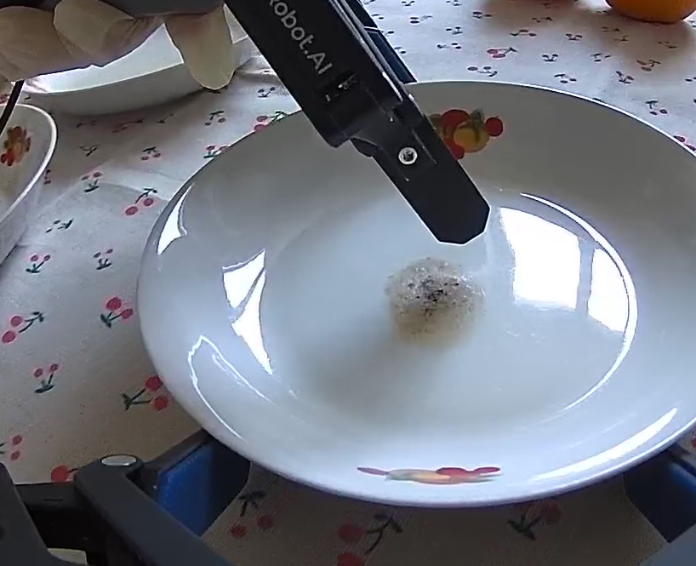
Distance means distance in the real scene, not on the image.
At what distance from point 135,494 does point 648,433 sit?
9.1 centimetres

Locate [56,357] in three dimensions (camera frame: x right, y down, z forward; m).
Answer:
(-0.100, 0.025, 0.200)

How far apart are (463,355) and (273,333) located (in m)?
0.05

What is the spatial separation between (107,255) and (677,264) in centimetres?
20.0

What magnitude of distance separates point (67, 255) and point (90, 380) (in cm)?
7.2

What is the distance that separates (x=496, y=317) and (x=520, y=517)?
53 millimetres

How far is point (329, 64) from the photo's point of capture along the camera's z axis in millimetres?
131

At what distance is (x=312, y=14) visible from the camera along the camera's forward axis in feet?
0.41

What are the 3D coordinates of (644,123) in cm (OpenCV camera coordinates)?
(9.2, -5.1, 17.9)

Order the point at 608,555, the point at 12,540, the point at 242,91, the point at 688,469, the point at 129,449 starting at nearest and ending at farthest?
the point at 12,540 < the point at 688,469 < the point at 608,555 < the point at 129,449 < the point at 242,91

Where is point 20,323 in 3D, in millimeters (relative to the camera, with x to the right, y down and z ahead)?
(-123, 15, 214)

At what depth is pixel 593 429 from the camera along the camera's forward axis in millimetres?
128

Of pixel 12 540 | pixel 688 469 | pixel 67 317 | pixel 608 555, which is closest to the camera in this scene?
pixel 12 540

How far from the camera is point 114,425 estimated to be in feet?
0.58

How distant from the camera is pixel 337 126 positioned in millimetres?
139

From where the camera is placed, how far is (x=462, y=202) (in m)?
0.15

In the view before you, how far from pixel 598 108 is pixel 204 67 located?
0.13 meters

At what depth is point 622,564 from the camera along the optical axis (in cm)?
12.6

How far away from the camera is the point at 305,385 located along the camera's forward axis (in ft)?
0.51

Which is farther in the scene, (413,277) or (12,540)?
(413,277)

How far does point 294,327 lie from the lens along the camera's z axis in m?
0.17

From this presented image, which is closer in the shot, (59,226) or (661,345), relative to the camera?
(661,345)

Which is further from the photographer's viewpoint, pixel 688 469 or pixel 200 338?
pixel 200 338
